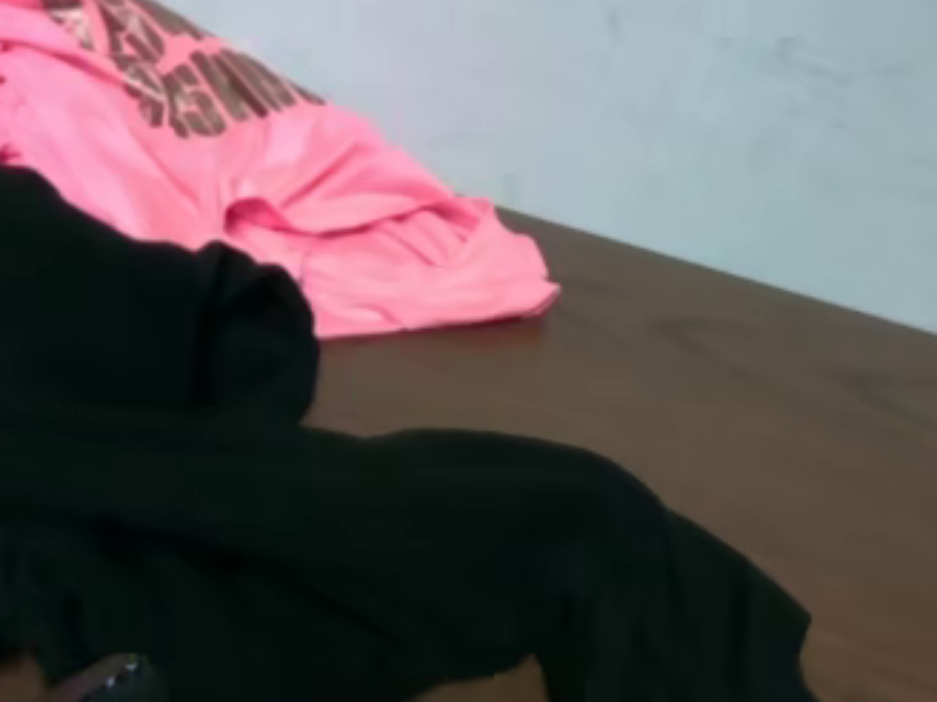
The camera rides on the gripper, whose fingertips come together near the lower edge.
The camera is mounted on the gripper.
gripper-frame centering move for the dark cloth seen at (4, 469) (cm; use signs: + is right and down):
-14.6, 5.2
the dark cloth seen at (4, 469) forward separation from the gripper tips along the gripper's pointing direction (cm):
12.5
